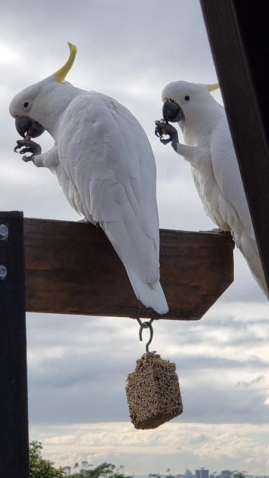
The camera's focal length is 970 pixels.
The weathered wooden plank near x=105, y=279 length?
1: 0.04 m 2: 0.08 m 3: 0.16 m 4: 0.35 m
4
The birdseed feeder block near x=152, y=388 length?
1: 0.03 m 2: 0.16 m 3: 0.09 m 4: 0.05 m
2
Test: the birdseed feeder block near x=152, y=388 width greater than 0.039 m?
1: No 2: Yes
2
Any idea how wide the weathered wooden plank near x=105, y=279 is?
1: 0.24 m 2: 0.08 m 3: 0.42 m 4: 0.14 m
4
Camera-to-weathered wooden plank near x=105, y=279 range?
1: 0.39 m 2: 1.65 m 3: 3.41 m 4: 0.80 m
2
